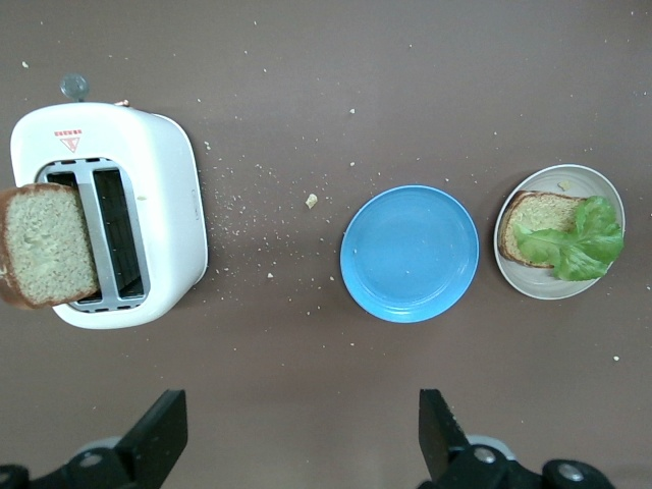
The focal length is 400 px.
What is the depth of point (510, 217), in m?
0.55
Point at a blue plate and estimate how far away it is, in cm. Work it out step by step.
Position in the image: (409, 259)
Edge pixels: (340, 254), (478, 254)
Apparent span = 478 - 340 = 138 px
Actual span ≈ 19.7 cm
Depth = focal length · actual span / apparent span = 400 · 19.7 / 138 = 57.1 cm
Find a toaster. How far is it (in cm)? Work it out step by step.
Position in the image: (127, 158)
Edge pixels: (93, 103), (130, 325)
Apparent span = √((130 - 93)² + (325 - 103)²) = 225 px
Actual span ≈ 21.4 cm
Depth = focal length · actual span / apparent span = 400 · 21.4 / 225 = 38.0 cm
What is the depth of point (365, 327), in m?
0.59
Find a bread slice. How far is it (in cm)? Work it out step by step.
Position in the image: (46, 255)
Edge pixels: (31, 185), (51, 304)
Apparent span = √((51 - 31)² + (304 - 185)²) = 121 px
Actual span ≈ 10.2 cm
Depth = focal length · actual span / apparent span = 400 · 10.2 / 121 = 33.7 cm
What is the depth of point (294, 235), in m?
0.56
